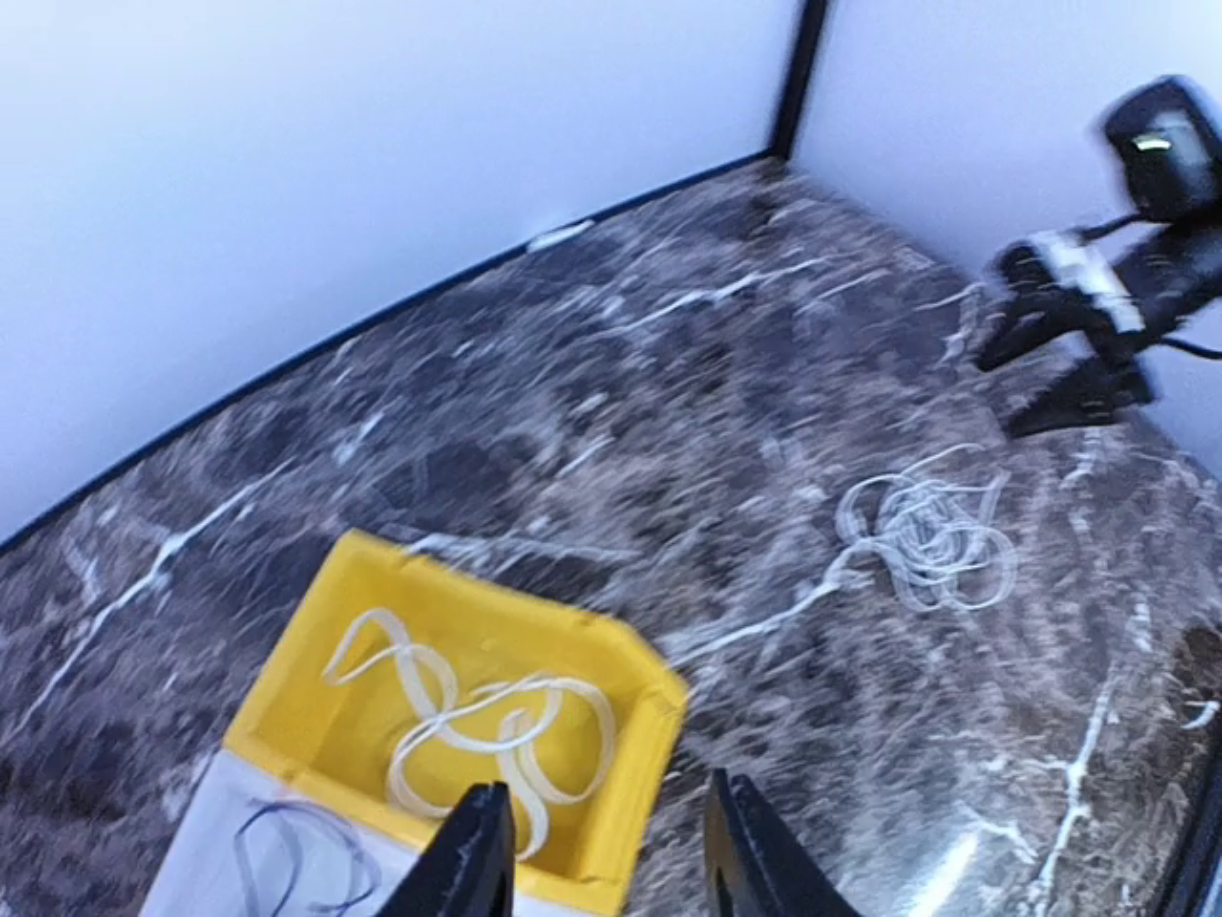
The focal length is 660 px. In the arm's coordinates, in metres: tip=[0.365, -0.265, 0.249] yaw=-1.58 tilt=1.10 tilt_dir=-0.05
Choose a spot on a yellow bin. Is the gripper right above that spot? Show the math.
Yellow bin: pixel (650, 694)
Where the gripper would land: (569, 872)
Offset right in the image ≈ 0.037 m
Offset up in the image ≈ 0.084 m
Image right, in the arm's axes = (cos(yaw), sin(yaw)) = (cos(-1.58), sin(-1.58)) = (-0.009, -1.000)
Image up, in the arm's axes = (-sin(yaw), cos(yaw)) = (1.000, -0.009)
Move = offset right × image right + offset up × image up = 0.037 × (-0.009, -1.000) + 0.084 × (1.000, -0.009) = (0.084, -0.038) m
Goal = tip + move = (0.365, -0.265) + (0.084, -0.038) = (0.449, -0.303) m
Distance to move = √(0.084² + (-0.038)²) = 0.092 m
Lined up (within 0.02 m)? 0.092 ≥ 0.02, so no
